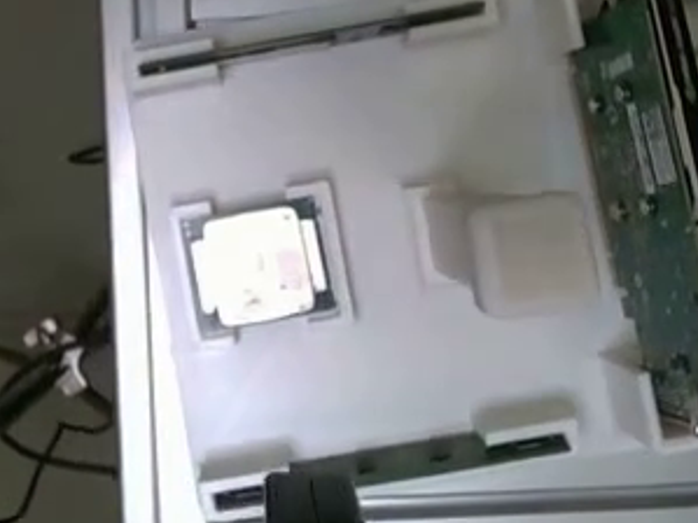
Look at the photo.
Within the frame, could more equal-width items be lined up side by side to the left of the green expansion card at <659, 262> than to its right?
A. yes B. no
A
Is a small rightward camera yaw a good way to centre the green expansion card at <659, 262>?
A. no B. yes
B
